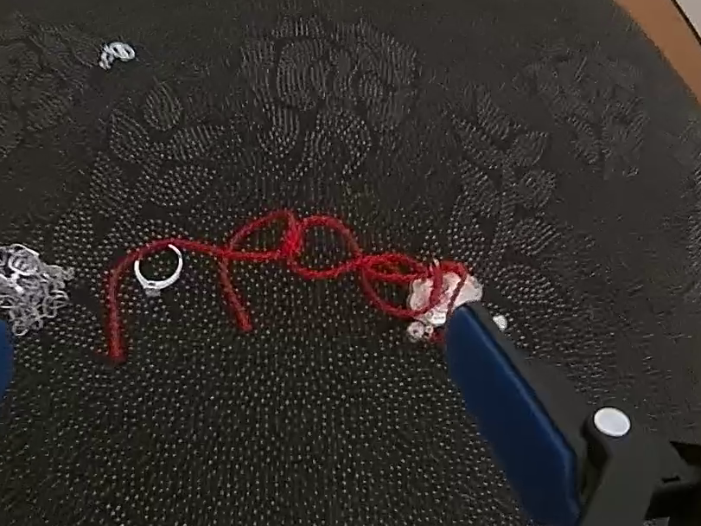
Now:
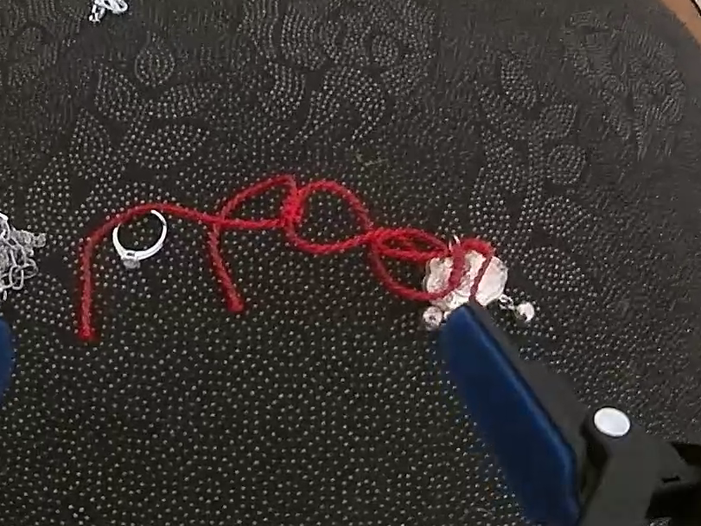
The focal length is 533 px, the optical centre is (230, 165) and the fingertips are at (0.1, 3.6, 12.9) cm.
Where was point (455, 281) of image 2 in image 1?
[435, 299]
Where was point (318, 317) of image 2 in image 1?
[316, 333]
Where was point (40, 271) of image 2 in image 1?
[71, 301]
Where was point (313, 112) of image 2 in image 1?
[307, 151]
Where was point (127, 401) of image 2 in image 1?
[154, 412]
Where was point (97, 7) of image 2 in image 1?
[106, 54]
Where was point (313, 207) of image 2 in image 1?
[309, 237]
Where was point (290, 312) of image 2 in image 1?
[292, 330]
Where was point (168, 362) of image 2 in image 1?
[189, 377]
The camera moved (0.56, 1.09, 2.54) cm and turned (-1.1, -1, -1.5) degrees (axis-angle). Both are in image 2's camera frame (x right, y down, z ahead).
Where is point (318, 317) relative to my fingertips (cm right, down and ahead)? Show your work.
In image 1: (316, 333)
Lens distortion: small
With the camera's turn undone = (316, 333) rotated by (1.1, 1, 1.5) degrees = (321, 325)
Shift in y = 325 - 317 = 8 px, too small to triangulate
Depth ≈ 16.3 cm
Right of the camera ≈ 2.8 cm
Down from the camera ≈ 4.8 cm
Offset = (right, down, depth) - fingertips = (2.8, 4.8, 16.3) - (0.1, 3.6, 12.9) = (2.7, 1.2, 3.4) cm
Is that point where the fingertips would close? no
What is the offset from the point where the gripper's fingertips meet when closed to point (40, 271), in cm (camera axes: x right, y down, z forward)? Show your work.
In image 1: (71, 301)
Lens distortion: small
With the camera's turn undone = (71, 301) rotated by (1.1, 1, 1.5) degrees = (78, 285)
Shift in x = 78 - 40 = 38 px
Pixels from centre = 78 - 230 = -152 px
Depth = (focal length × move right - pixels from centre × move ahead) / shift = (533 × 0.56 - (-152) × 2.54) / 38 = (298.48 - (-386.08)) / 38 = 684.56 / 38 = 18.0 cm
Right of the camera ≈ -6.8 cm
Down from the camera ≈ 3.8 cm
Offset = (right, down, depth) - fingertips = (-6.8, 3.8, 18.0) - (0.1, 3.6, 12.9) = (-6.9, 0.2, 5.1) cm
Is that point where the fingertips would close? no
